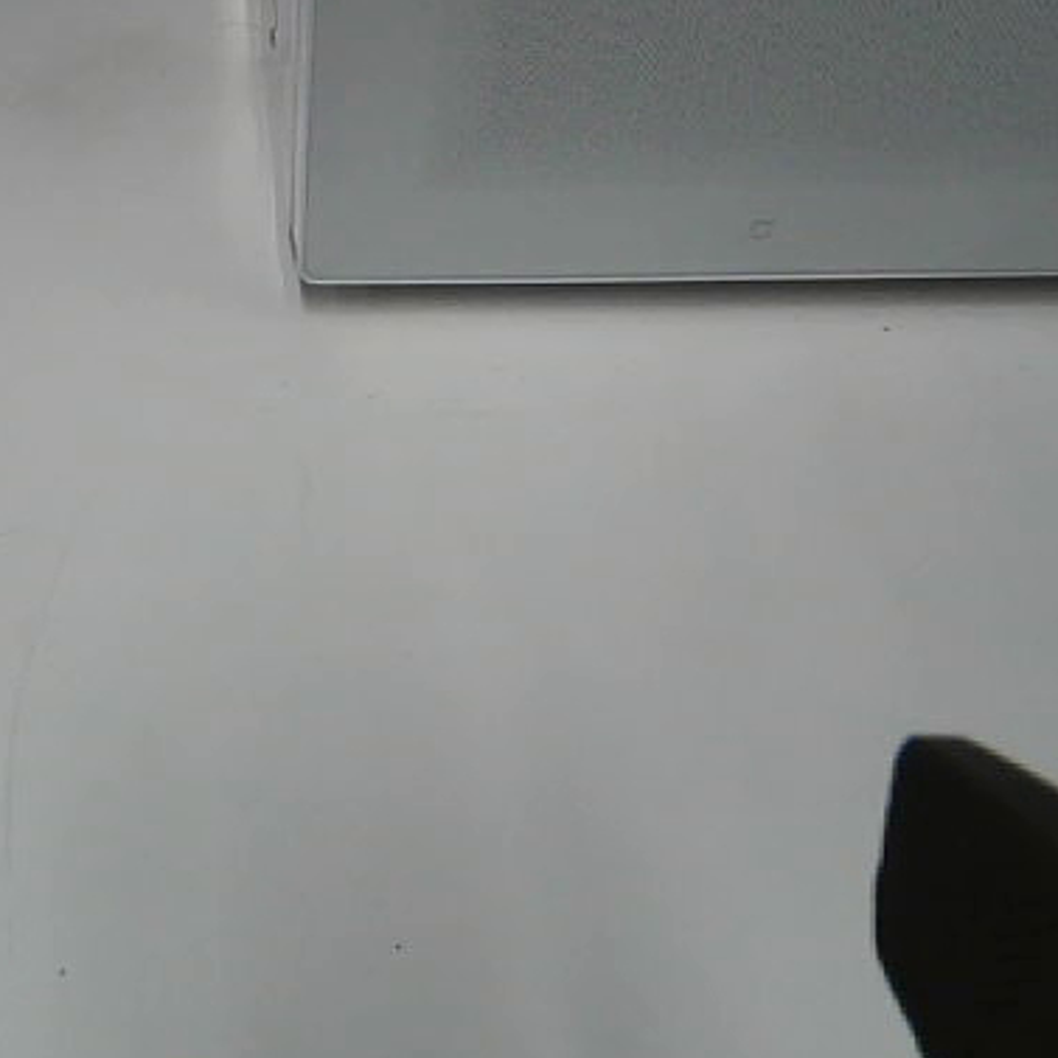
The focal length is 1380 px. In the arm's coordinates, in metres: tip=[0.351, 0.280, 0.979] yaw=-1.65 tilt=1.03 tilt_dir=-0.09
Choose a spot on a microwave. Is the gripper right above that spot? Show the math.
Microwave: at (523, 102)
Where the gripper would land: below the image
Gap right in the image ≈ 0.070 m
Gap up in the image ≈ 0.361 m
Image right, in the arm's axes = (cos(yaw), sin(yaw)) = (cos(-1.65), sin(-1.65)) = (-0.079, -0.997)
Image up, in the arm's axes = (-sin(yaw), cos(yaw)) = (0.997, -0.079)
Move = gap right × image right + gap up × image up = 0.070 × (-0.079, -0.997) + 0.361 × (0.997, -0.079) = (0.354, -0.098) m
New position = tip + move = (0.351, 0.280) + (0.354, -0.098) = (0.705, 0.182) m
Length of the move = √(0.354² + (-0.098)²) = 0.367 m
Lined up (within 0.02 m)? 0.367 ≥ 0.02, so no
